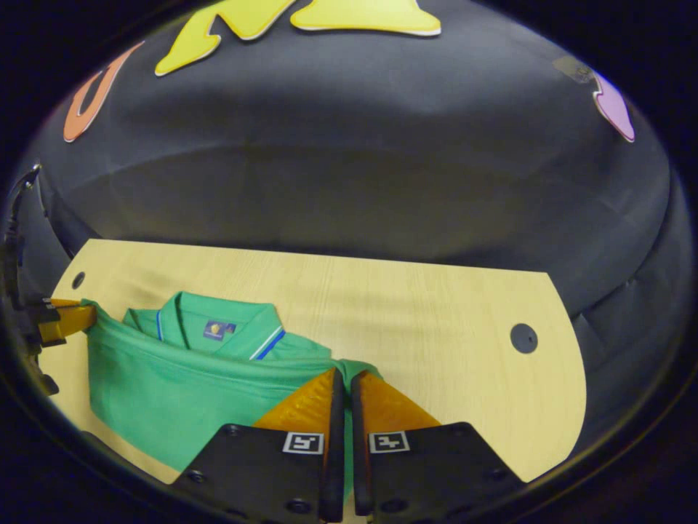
### Could you estimate how far the point at 491,199 is from the camera?
255 mm.

### camera to the point at 310,241 longer than camera to the point at 236,209?
Yes.

### Depth to the point at 379,126, please.
200 mm.

### Give the depth of the point at 245,325 relative to the camera.
246 mm.

### How far away does the point at 163,306 sit from the point where this was shot?
240 mm.

### I'd like to know the distance between the point at 507,358 and the point at 379,126.
347 mm.

### What distance separates the point at 507,358 from the camera?
228 mm.

### Estimate the true distance between the point at 236,209 and the point at 491,199.
347 mm.

